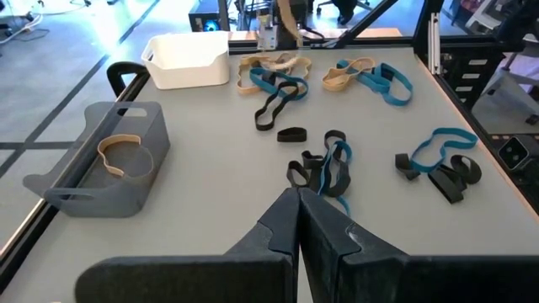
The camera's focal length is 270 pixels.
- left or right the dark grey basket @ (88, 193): left
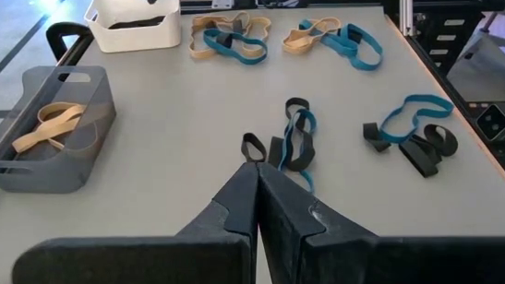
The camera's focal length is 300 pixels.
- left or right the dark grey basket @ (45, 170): left
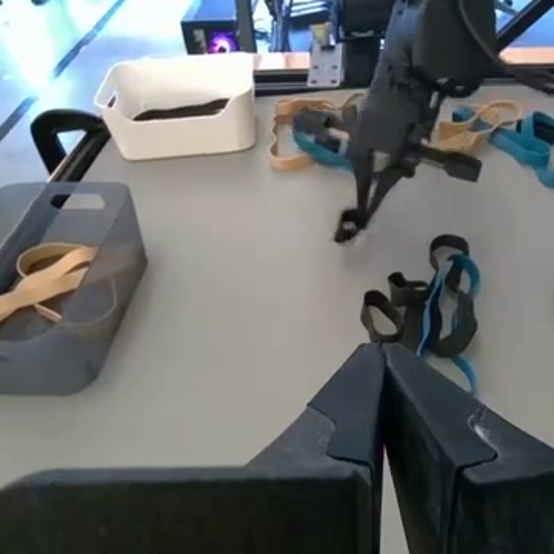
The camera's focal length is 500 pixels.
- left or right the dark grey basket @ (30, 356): left
